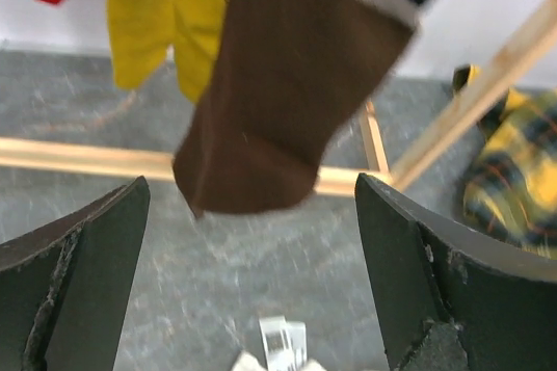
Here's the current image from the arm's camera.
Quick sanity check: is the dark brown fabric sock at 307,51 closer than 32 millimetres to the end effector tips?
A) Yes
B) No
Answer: B)
